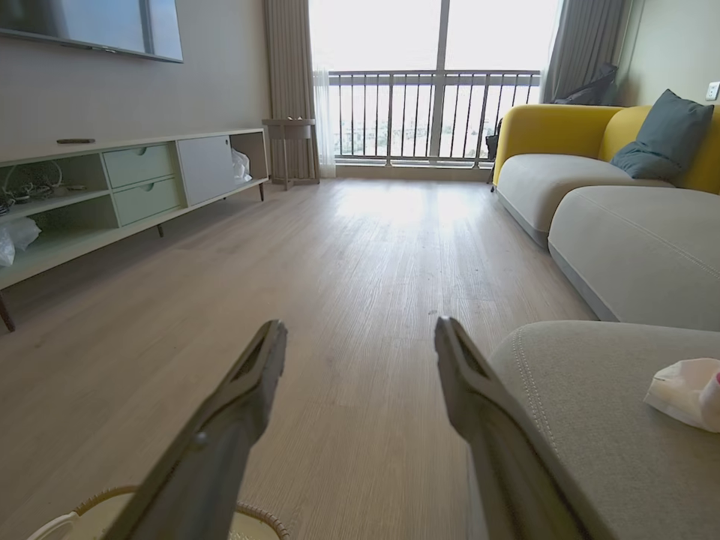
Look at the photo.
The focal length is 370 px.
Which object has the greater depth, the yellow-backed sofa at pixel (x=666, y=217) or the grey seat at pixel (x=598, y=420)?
the yellow-backed sofa
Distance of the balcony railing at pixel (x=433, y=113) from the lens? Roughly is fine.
3.5 metres
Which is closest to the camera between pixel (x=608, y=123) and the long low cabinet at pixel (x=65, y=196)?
the long low cabinet at pixel (x=65, y=196)
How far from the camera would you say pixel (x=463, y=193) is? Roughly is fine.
2.9 metres
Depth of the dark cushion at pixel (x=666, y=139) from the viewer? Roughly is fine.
1.5 metres
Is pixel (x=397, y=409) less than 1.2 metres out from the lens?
yes
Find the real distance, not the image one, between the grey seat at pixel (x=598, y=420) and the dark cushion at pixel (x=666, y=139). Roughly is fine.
1.7 metres
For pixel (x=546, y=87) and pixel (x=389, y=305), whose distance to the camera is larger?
pixel (x=546, y=87)
